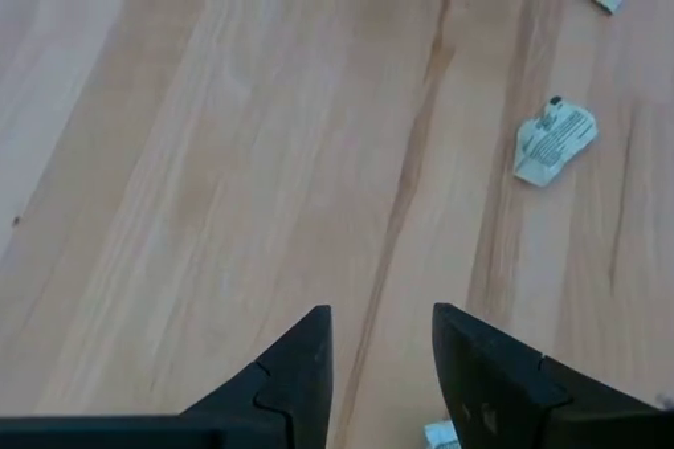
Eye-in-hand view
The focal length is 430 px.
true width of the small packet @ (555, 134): 31 millimetres
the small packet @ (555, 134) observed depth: 231 millimetres
